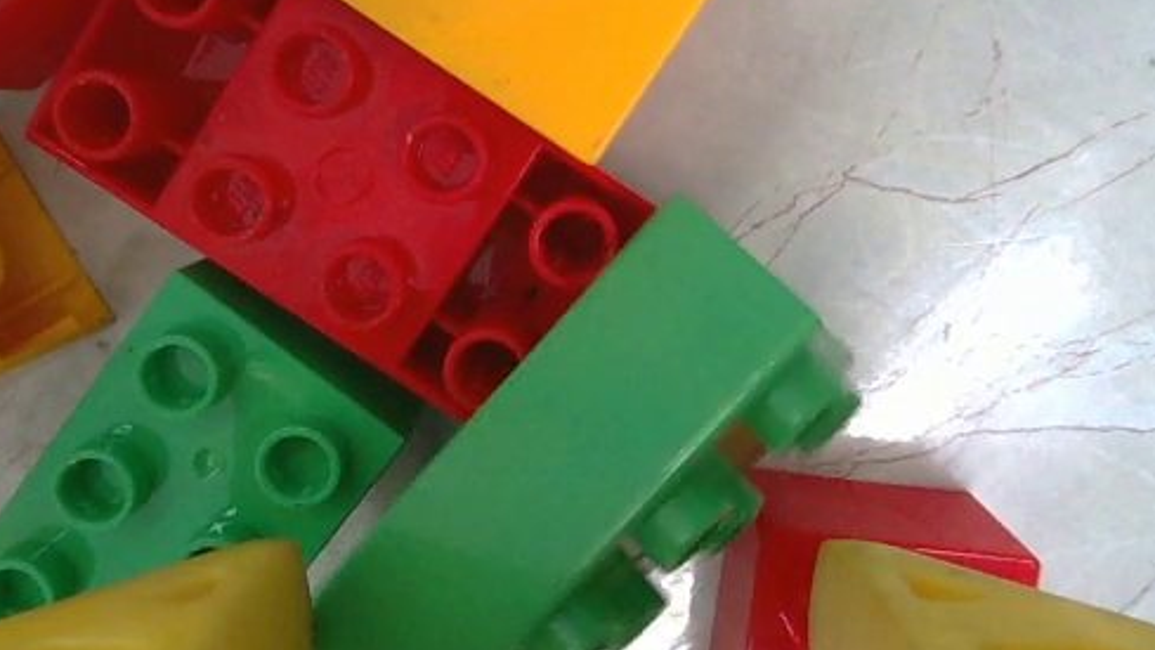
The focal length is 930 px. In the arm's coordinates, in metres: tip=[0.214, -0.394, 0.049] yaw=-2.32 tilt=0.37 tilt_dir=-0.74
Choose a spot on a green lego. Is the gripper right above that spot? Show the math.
Green lego: at (490, 582)
Spot straight below the gripper: (561, 593)
Error right in the image ≈ -0.006 m
Error up in the image ≈ 0.004 m
Image right, in the arm's axes = (cos(yaw), sin(yaw)) = (cos(-2.32), sin(-2.32)) = (-0.681, -0.732)
Image up, in the arm's axes = (-sin(yaw), cos(yaw)) = (0.732, -0.681)
Move = error right × image right + error up × image up = -0.006 × (-0.681, -0.732) + 0.004 × (0.732, -0.681) = (0.007, 0.002) m
New position = tip + move = (0.214, -0.394) + (0.007, 0.002) = (0.221, -0.392) m
Distance to move = √(0.007² + 0.002²) = 0.007 m
Lined up (within 0.02 m)? 0.007 < 0.02, so yes
